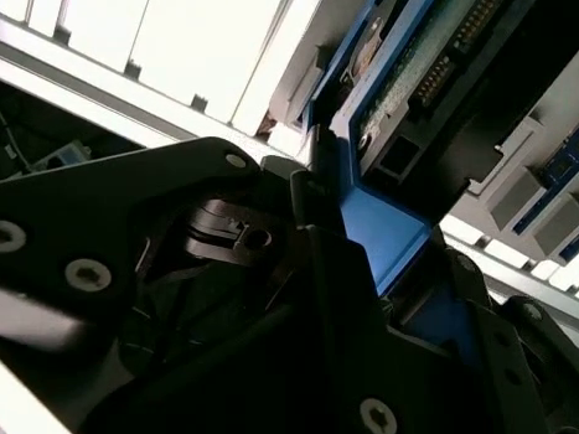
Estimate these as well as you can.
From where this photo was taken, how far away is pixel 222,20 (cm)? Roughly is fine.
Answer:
Close to 26 cm.
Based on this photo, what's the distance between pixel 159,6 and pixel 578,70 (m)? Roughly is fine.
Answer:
About 0.22 m.
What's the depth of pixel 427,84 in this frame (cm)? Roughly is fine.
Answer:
11 cm from the camera.
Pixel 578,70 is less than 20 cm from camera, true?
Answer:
no
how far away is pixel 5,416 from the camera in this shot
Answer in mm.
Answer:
Close to 67 mm.
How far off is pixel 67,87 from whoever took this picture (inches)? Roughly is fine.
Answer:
Estimated at 11 in.
